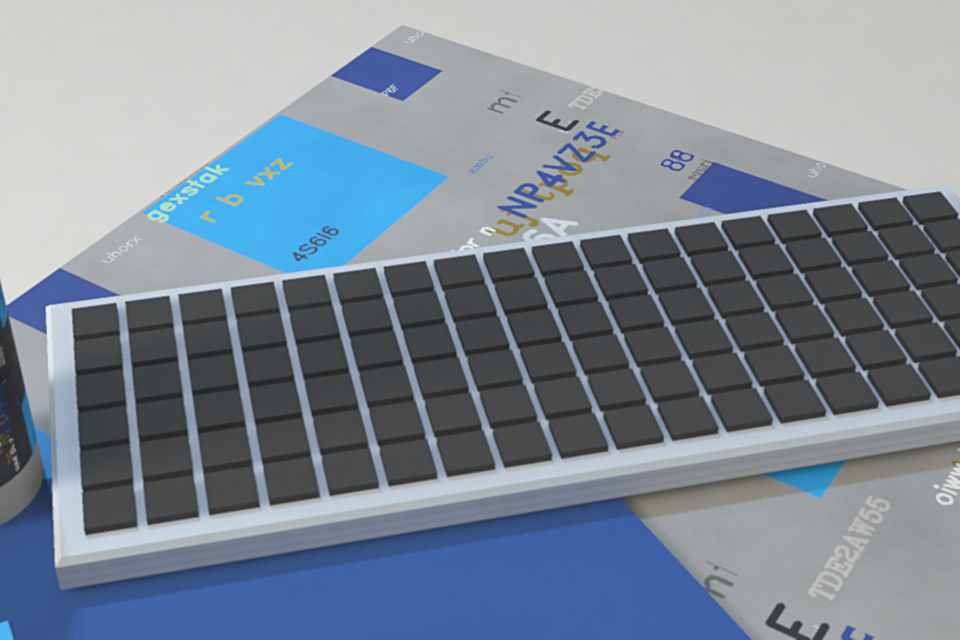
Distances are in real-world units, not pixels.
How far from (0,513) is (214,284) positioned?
122 mm

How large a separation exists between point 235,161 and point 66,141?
143.5 cm

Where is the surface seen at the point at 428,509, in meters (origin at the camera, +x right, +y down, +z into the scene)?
(-0.016, 0.060, 0.505)

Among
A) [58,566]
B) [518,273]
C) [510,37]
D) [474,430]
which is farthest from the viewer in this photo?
[510,37]

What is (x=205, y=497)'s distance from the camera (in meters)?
0.504

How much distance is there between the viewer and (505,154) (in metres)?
0.687

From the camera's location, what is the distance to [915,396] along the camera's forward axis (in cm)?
53.9

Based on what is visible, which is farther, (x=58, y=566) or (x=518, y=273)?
(x=518, y=273)

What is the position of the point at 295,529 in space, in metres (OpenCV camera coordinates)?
(-0.058, 0.065, 0.497)

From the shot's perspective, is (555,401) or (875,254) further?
(875,254)

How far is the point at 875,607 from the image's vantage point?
49.1 cm

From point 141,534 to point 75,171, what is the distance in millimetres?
1571

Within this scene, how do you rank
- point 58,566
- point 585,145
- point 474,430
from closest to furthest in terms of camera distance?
point 58,566, point 474,430, point 585,145

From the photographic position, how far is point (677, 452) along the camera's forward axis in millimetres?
521

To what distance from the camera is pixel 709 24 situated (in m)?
2.292

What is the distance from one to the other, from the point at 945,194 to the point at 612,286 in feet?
0.499

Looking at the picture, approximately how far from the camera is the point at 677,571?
0.500 m

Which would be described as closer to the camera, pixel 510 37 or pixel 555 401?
pixel 555 401

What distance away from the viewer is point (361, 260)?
0.627 metres

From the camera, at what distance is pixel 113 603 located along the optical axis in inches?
19.22

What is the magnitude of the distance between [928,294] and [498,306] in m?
0.157

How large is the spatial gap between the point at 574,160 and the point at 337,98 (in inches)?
4.58

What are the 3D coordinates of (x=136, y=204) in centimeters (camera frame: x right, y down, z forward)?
(-41.7, -14.0, 193.4)
